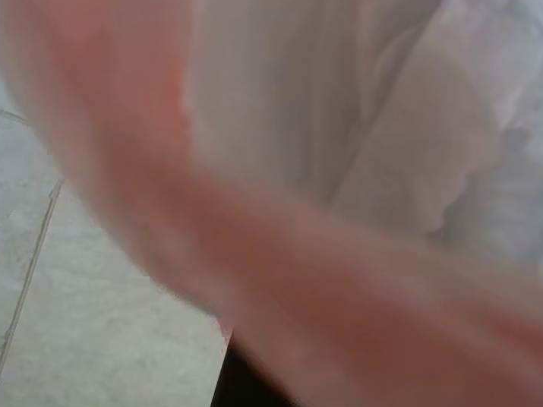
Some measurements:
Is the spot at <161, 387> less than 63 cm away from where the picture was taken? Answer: Yep
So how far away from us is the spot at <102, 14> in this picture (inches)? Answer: 7.6
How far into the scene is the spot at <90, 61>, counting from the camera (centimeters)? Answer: 19.8
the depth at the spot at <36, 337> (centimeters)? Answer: 38.8
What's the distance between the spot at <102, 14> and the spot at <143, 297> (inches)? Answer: 9.7
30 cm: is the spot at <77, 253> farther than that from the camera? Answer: Yep
